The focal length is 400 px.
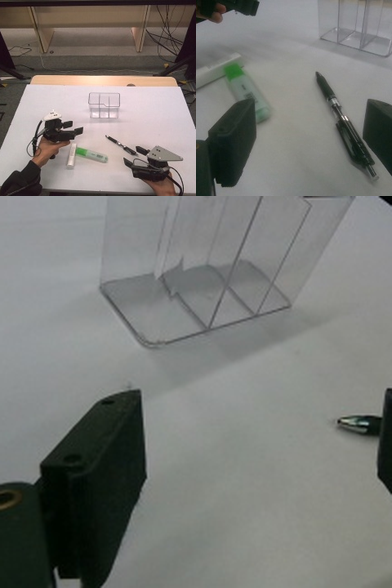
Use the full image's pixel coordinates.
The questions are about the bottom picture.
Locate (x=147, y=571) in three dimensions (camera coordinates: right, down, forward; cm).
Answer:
(-1.7, 6.6, 14.8)

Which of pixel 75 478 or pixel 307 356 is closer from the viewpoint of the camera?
pixel 75 478

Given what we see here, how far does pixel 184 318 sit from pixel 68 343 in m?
0.062

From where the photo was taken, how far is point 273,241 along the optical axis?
20.9 cm

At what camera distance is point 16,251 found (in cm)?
24.5

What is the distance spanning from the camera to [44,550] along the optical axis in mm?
56

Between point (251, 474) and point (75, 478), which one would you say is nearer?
point (75, 478)

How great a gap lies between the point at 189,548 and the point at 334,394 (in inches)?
5.31

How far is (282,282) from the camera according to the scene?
0.249 meters

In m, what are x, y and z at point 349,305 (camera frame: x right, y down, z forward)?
(0.126, -0.071, 0.313)

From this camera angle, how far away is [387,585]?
167 millimetres

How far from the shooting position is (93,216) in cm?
29.1

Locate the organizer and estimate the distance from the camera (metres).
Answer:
(211,253), 0.187 metres

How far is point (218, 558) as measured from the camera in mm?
158

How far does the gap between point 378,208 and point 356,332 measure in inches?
12.24

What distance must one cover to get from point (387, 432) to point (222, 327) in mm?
169

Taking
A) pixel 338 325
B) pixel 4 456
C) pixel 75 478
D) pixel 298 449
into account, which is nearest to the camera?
pixel 75 478

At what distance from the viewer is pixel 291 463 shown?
0.196m
